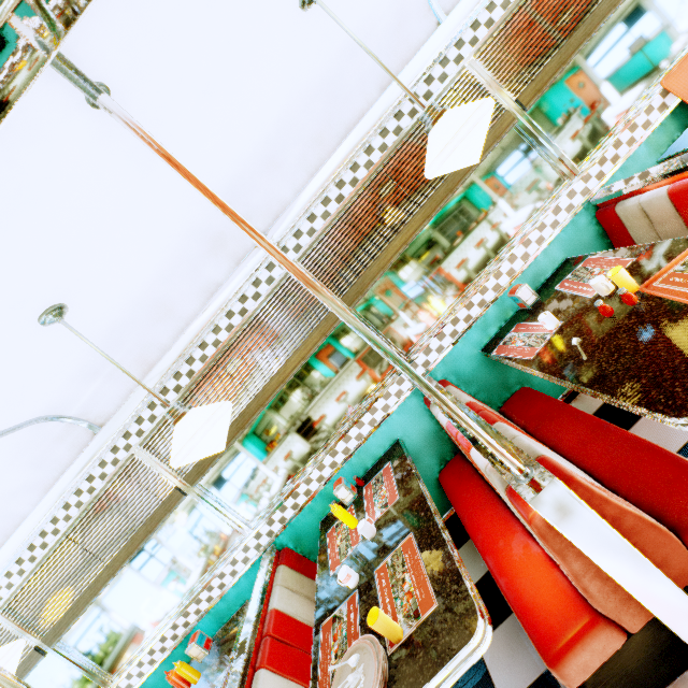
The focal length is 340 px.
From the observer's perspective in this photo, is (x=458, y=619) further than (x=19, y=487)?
No

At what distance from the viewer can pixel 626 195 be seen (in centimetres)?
245

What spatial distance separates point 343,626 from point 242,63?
284 centimetres

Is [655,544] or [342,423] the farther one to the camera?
[342,423]

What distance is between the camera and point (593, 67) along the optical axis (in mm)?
2637

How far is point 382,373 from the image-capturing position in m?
2.90

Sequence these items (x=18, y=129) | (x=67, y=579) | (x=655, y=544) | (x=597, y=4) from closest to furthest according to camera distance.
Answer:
(x=18, y=129) → (x=655, y=544) → (x=597, y=4) → (x=67, y=579)

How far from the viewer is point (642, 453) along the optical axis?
1.69 m

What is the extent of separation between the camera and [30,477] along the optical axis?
272 cm

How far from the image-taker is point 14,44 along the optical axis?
781mm

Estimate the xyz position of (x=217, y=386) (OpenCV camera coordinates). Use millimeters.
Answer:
(-1053, 354, 2867)

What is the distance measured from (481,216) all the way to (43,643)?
5319 mm

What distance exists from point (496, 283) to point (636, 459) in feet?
5.05

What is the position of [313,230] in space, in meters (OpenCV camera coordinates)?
(-0.24, -0.89, 2.69)

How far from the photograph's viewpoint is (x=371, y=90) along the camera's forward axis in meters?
2.47

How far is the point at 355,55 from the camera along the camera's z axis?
230cm

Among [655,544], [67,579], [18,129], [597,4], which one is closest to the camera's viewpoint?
[18,129]

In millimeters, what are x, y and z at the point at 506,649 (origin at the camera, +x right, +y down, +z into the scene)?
(951, 1785, 2008)

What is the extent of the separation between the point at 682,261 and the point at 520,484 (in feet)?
4.71

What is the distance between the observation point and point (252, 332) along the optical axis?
9.05ft

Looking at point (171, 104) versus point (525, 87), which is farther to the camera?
point (525, 87)

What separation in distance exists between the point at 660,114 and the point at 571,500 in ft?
10.4

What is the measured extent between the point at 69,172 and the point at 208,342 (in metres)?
1.65
